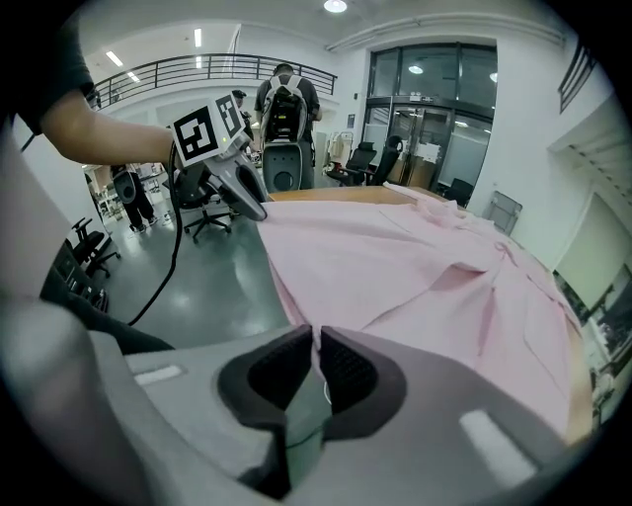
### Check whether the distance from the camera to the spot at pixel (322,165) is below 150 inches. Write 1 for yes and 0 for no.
0

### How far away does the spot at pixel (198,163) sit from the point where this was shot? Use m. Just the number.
0.140

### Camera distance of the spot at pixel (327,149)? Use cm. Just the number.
469.2

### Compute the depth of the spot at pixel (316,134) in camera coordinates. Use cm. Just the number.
453.6

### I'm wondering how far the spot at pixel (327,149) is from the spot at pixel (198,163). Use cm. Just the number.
582.0

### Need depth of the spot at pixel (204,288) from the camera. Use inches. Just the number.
41.4

